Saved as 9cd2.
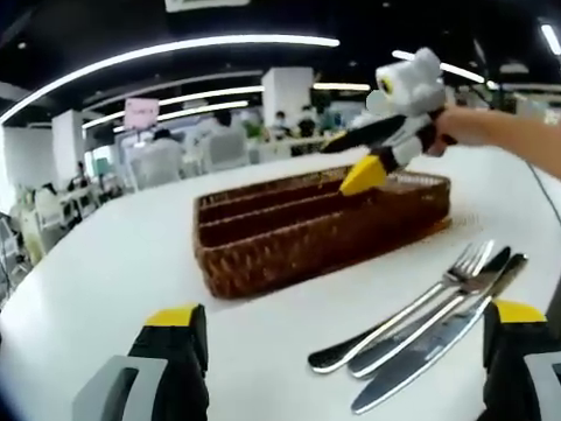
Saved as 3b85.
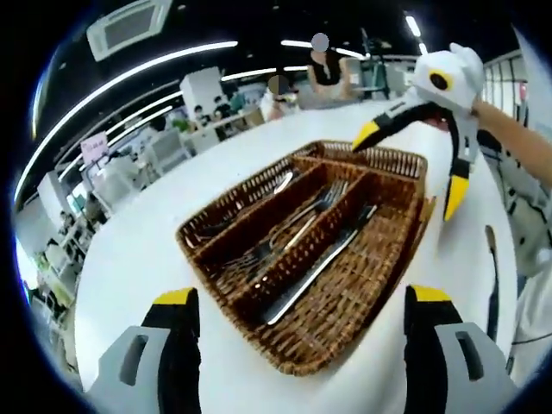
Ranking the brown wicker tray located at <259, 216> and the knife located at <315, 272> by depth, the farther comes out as the brown wicker tray.
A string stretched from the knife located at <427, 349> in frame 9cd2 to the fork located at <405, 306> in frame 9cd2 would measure 4.9 centimeters.
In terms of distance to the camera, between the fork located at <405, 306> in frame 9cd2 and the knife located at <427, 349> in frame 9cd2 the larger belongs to the fork.
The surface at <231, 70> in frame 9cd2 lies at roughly 419.4 centimeters from the camera.
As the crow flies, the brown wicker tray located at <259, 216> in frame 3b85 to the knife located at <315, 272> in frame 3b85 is 10.4 centimeters.
